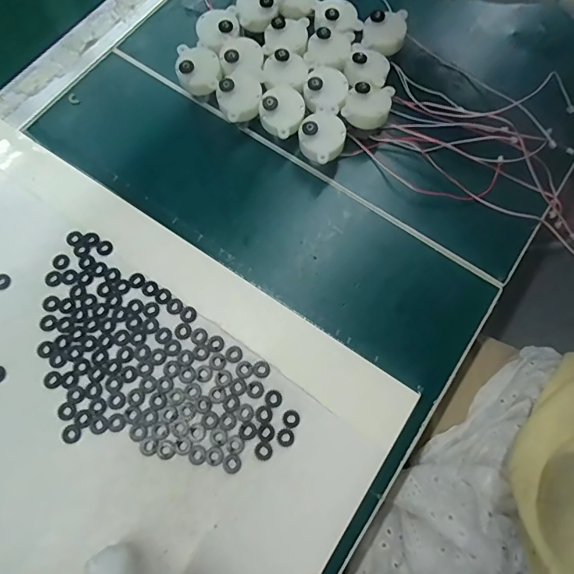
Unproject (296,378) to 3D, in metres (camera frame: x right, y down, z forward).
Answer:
(0.006, 0.057, 0.266)

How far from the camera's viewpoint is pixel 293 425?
0.844ft

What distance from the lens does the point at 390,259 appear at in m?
0.293

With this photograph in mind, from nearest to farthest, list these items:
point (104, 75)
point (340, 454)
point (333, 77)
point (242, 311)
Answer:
point (340, 454) → point (242, 311) → point (333, 77) → point (104, 75)

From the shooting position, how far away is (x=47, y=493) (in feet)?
0.820

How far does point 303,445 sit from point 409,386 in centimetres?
7.5

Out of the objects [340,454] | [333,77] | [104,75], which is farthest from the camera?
[104,75]

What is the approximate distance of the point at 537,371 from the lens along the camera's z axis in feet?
1.252

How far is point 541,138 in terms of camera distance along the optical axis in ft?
1.021

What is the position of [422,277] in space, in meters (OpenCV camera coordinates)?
(0.092, -0.007, 0.290)

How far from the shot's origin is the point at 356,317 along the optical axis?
11.06 inches

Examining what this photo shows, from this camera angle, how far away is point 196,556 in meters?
0.236

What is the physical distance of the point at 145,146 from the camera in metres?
0.322

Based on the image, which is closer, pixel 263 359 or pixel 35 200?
pixel 263 359

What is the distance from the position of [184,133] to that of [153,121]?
0.027 metres

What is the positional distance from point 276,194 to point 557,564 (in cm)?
27.1

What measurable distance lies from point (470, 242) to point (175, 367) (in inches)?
8.44

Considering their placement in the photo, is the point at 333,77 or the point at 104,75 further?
the point at 104,75

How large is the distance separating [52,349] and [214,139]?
0.183 meters

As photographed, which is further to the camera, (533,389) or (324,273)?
(533,389)

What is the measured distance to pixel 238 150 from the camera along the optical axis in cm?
32.0

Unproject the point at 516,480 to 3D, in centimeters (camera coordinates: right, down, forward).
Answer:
(15.4, 13.0, 28.6)

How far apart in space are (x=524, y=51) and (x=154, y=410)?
403mm
